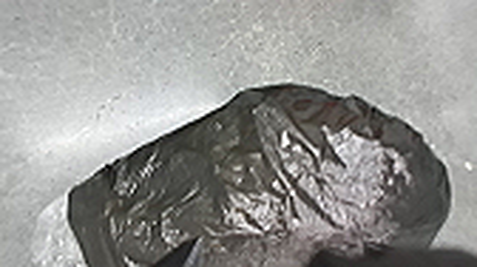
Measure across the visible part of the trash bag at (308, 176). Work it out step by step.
Real size ≈ 30.5 cm
Edges: (92, 176), (447, 176)
Apparent size = 447 - 92 = 355 px
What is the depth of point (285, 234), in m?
0.173
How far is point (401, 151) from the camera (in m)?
0.205
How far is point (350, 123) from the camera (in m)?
0.206
